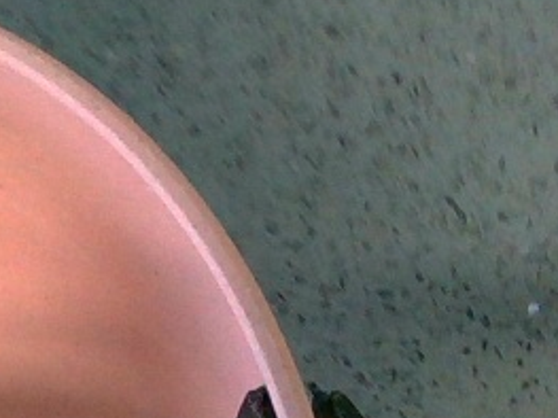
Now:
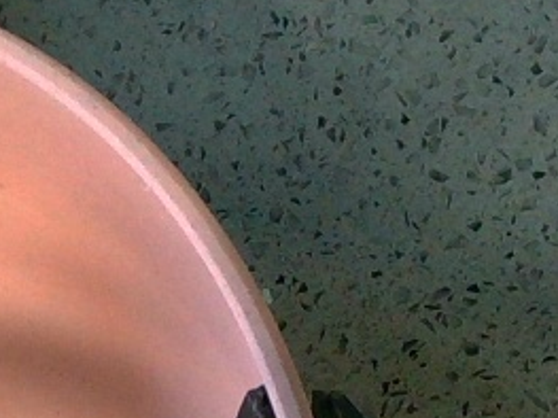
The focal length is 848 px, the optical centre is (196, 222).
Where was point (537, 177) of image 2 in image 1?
out of view
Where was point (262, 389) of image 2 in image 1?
on the gripper
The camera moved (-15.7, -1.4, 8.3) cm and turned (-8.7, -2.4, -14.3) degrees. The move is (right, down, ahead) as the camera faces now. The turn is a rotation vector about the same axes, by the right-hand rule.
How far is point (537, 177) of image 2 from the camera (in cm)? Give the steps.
In image 1: out of view, so can't triangulate
Depth: about 14.2 cm
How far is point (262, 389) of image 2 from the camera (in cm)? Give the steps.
In image 1: it moves with the camera, so can't triangulate
Depth: about 8.6 cm
